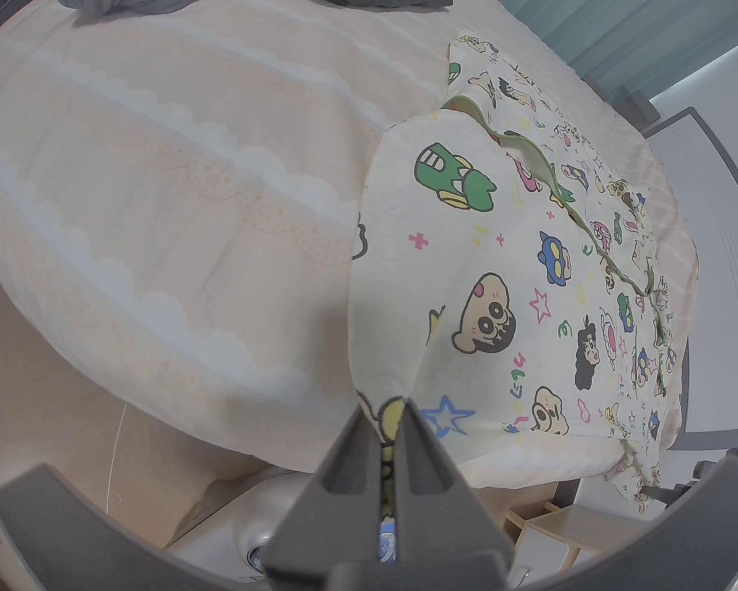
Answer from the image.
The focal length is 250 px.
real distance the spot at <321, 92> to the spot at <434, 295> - 13.5 centimetres
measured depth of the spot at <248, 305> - 9.3 centimetres
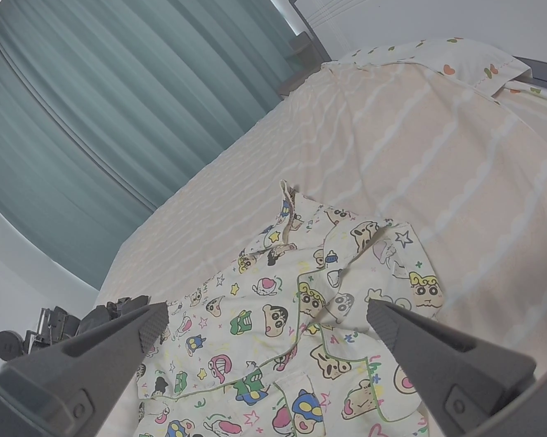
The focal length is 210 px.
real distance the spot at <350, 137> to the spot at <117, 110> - 162.7 centimetres
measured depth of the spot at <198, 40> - 107.0 centimetres
